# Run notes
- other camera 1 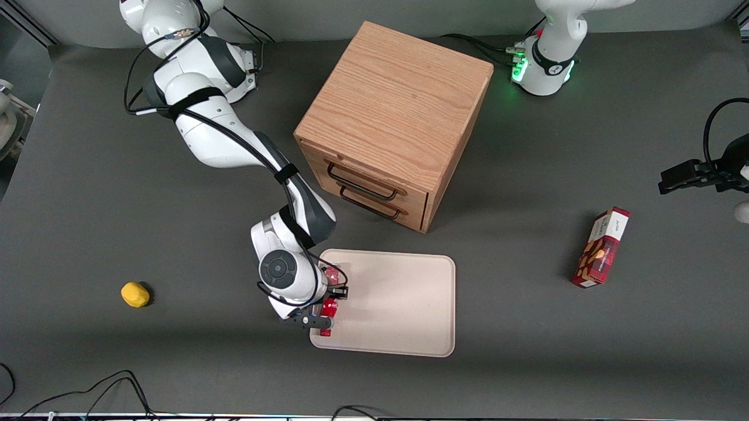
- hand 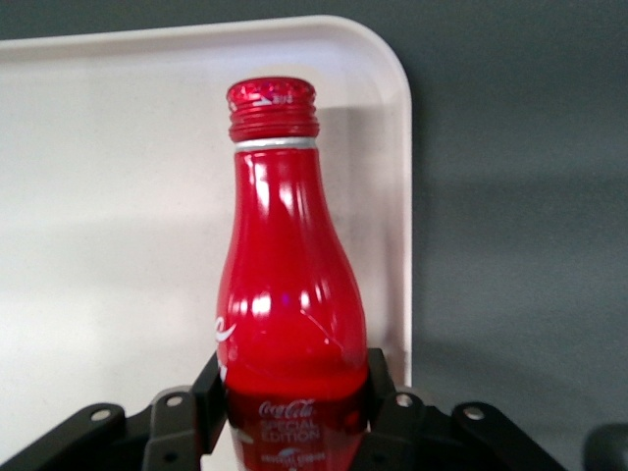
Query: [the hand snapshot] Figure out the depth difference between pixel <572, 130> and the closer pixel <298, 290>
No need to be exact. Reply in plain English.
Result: by 4cm
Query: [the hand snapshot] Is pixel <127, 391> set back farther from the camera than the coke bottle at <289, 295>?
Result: yes
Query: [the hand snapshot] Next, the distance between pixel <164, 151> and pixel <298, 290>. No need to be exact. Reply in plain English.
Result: About 10cm.
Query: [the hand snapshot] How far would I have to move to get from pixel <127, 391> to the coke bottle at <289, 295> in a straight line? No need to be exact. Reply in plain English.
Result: Roughly 13cm in a straight line.
